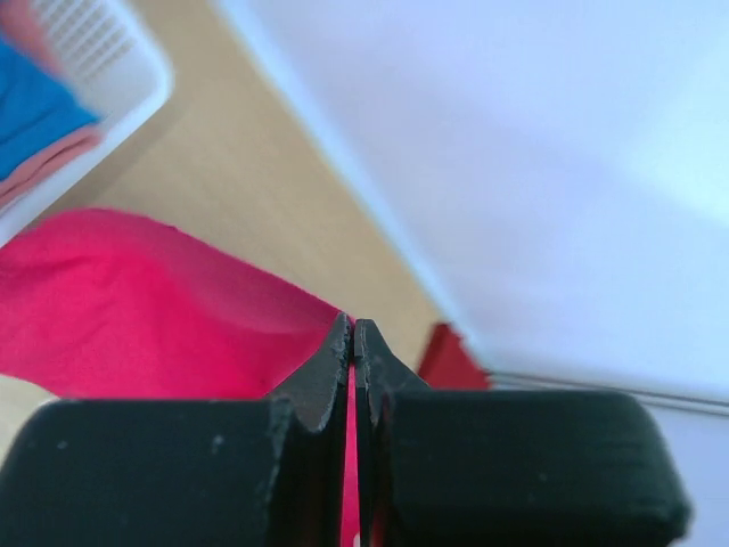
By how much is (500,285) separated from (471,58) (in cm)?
42.5

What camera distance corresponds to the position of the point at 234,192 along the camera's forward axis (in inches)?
23.96

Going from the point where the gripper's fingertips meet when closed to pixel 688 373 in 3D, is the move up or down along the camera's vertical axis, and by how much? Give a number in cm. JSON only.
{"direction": "down", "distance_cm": 15.7}

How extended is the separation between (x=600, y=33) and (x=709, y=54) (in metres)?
0.10

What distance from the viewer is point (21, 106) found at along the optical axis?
0.39 metres

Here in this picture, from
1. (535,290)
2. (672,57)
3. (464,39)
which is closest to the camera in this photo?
(672,57)

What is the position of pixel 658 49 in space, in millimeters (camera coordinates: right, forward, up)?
(289, 435, 223)

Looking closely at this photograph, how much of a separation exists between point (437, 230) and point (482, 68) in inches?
11.85

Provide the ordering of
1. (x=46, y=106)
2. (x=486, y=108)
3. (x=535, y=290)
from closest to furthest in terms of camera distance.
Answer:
(x=46, y=106) → (x=486, y=108) → (x=535, y=290)

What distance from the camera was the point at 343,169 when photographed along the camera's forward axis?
75.1 centimetres

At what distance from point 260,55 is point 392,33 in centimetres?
21.1

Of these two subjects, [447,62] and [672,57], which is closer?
[672,57]

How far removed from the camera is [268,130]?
657 mm

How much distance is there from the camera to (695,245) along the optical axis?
0.59 meters

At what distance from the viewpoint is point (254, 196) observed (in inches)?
24.89

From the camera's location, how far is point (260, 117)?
2.120ft

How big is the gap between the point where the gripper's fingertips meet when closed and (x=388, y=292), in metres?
0.70

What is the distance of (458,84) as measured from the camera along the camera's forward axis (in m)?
0.55

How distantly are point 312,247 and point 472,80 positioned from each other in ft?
1.10

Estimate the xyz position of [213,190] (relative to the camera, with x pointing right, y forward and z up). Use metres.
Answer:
(-0.199, 0.585, 0.112)

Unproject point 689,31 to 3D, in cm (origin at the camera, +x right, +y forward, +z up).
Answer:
(30.3, 41.4, 22.9)

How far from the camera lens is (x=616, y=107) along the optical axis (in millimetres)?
493

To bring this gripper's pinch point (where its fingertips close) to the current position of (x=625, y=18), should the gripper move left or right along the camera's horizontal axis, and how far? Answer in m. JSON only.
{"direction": "right", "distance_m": 0.254}

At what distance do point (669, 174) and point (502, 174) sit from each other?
19.7cm

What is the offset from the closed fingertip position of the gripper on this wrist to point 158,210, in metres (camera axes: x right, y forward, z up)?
(-0.242, 0.380, 0.096)

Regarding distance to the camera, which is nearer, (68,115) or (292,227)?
(68,115)

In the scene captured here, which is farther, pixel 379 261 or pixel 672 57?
pixel 379 261
